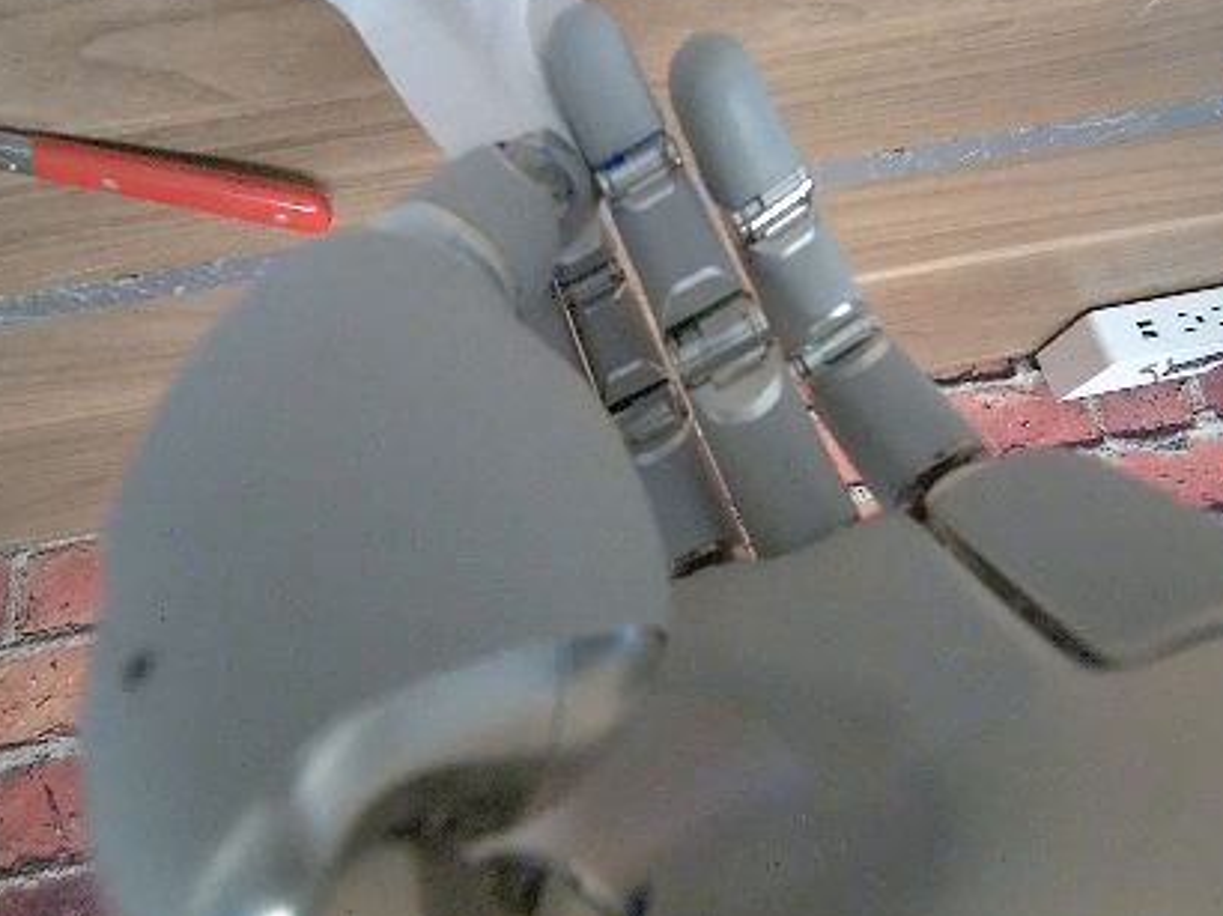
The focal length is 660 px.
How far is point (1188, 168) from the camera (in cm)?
38.0
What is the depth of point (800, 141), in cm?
29.3
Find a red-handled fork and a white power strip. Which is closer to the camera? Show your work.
Red-handled fork: at (174, 180), depth ~ 22.7 cm
White power strip: at (1155, 329), depth ~ 52.6 cm
Depths: 22.7 < 52.6
Answer: red-handled fork
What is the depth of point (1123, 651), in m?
0.06
